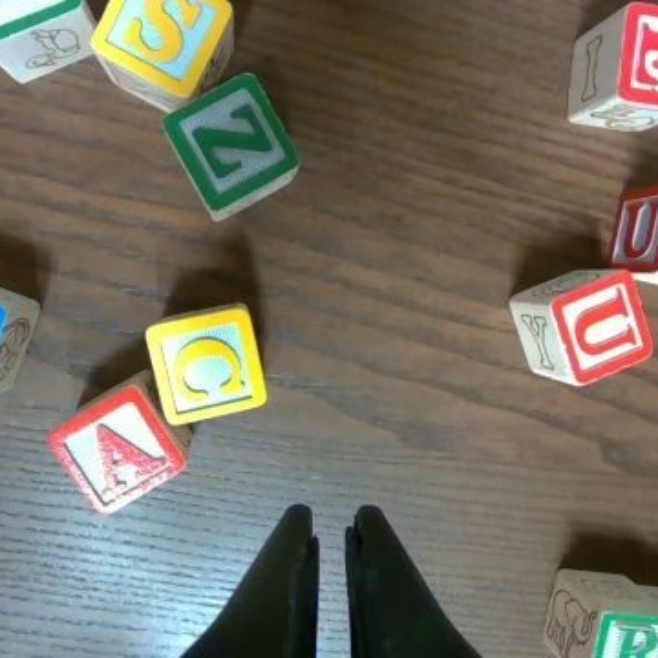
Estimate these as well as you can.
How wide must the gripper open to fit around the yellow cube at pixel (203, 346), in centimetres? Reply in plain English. The yellow cube at pixel (203, 346) is approximately 3.0 centimetres in width.
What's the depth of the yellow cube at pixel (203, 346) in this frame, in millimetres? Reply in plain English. The yellow cube at pixel (203, 346) appears at a camera distance of 170 millimetres.
